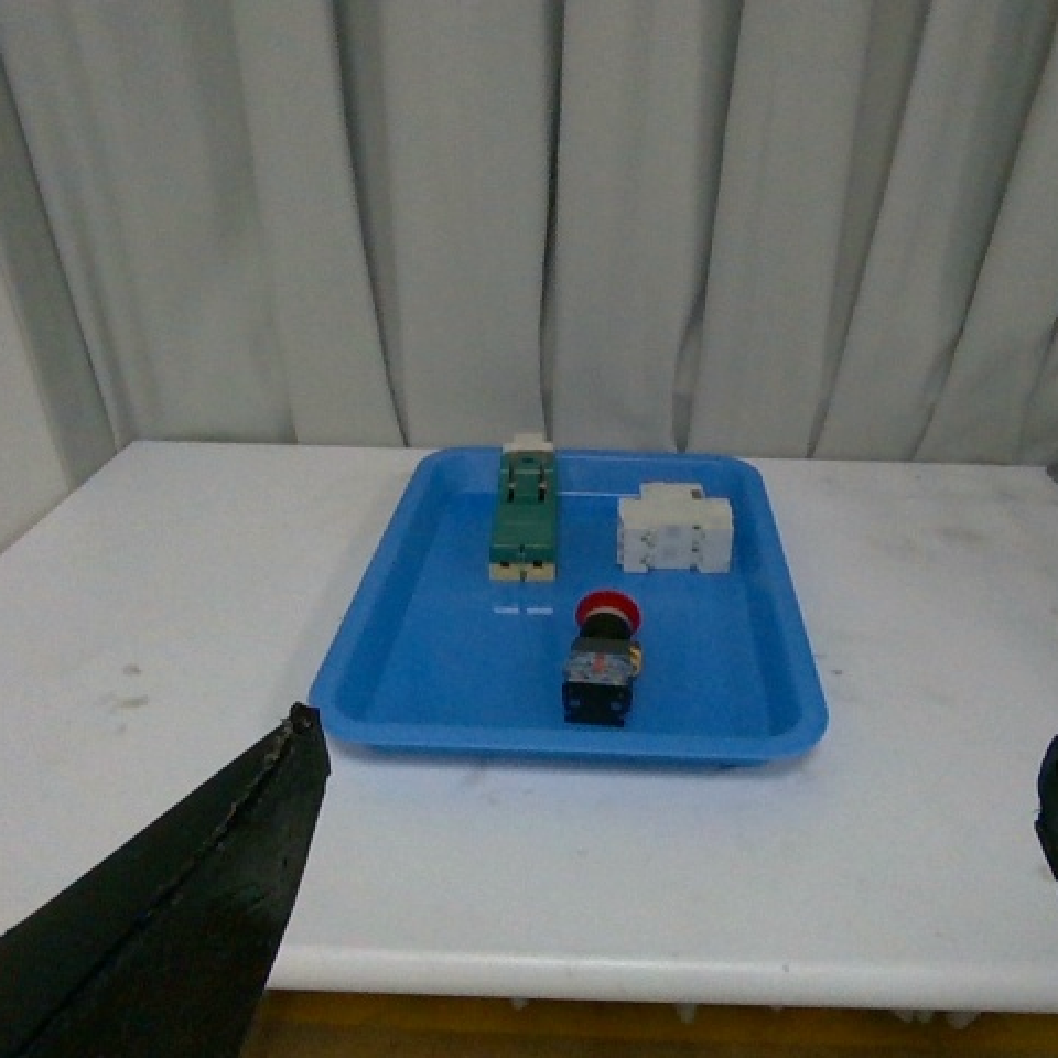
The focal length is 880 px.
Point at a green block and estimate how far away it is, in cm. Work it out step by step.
Pixel: (521, 514)
Endpoints: (494, 510), (556, 510)
Span in the image = 556 - 494 = 62 px
True span ~ 4.3 cm
Depth = focal length * true span / span in the image = 880 * 4.3 / 62 = 61.0 cm
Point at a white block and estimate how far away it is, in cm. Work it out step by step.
Pixel: (675, 532)
Endpoints: (618, 526), (732, 526)
Span in the image = 732 - 618 = 114 px
True span ~ 7.8 cm
Depth = focal length * true span / span in the image = 880 * 7.8 / 114 = 60.2 cm
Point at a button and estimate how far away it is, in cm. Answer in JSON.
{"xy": [605, 655], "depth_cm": 48.2}
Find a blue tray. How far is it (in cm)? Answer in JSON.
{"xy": [371, 673], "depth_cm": 49.6}
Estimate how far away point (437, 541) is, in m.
0.641
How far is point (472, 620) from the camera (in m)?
0.563
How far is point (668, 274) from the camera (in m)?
0.657
